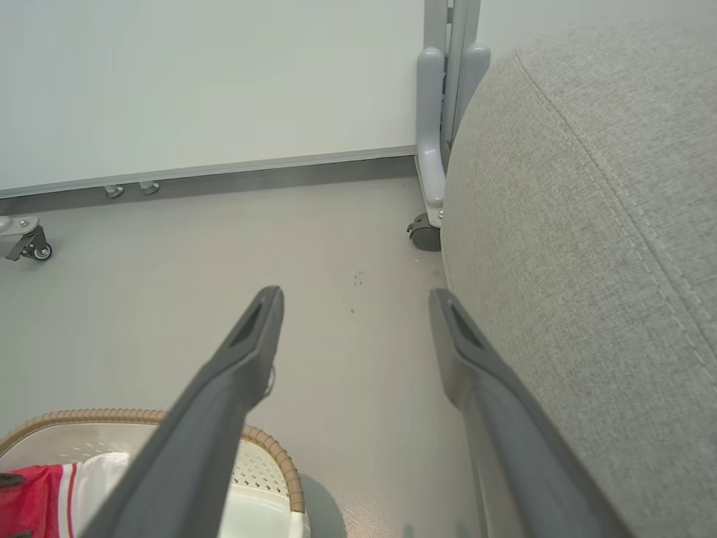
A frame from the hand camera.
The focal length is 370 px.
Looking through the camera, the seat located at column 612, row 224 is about 0.171 m away.
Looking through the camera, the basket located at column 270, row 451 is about 0.279 m away.
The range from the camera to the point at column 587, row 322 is 0.166 m.
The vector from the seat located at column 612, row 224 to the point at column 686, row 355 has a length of 0.065 m.
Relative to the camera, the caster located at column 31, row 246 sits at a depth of 0.647 m.
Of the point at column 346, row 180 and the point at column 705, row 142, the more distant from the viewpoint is the point at column 346, row 180.
